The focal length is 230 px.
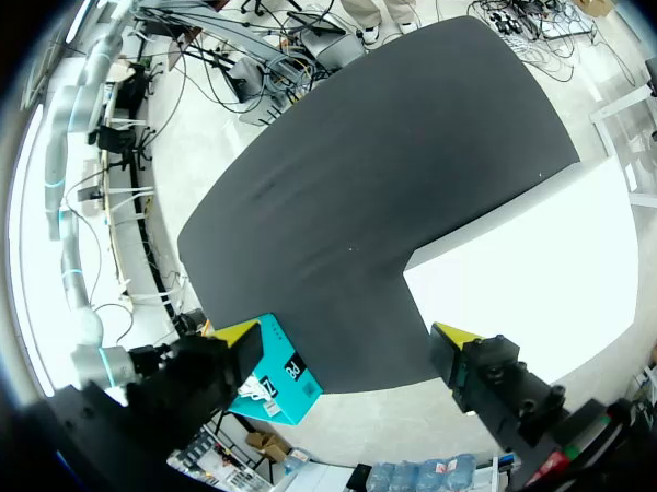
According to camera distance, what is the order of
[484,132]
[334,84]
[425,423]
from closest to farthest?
[484,132]
[334,84]
[425,423]

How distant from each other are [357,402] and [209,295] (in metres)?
1.502

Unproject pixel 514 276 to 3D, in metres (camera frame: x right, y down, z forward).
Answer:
(0.225, 0.037, 0.212)

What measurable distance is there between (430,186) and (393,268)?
16.9cm

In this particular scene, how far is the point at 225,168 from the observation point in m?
1.586

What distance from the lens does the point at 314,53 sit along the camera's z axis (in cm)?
80.1

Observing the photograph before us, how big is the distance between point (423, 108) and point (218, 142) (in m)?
1.742

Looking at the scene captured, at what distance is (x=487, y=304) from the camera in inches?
9.19

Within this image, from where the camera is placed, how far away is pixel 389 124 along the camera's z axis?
373 mm

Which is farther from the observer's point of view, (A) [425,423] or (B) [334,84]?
(A) [425,423]

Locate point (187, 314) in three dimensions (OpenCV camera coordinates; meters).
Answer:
(-1.534, 0.735, 2.085)

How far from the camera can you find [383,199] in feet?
1.344

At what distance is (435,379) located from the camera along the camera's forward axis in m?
1.221

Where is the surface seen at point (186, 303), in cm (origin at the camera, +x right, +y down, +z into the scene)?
(-176.9, 70.7, 241.0)

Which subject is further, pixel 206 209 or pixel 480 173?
pixel 206 209

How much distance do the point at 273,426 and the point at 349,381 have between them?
9.116ft

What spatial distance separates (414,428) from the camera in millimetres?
1365

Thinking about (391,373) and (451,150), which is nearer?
(451,150)

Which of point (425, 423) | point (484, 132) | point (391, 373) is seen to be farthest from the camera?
point (425, 423)

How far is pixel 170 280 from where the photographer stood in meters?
2.523

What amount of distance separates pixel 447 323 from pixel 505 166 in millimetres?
285

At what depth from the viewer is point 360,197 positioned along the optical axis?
0.428m

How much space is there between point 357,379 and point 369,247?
0.358 metres
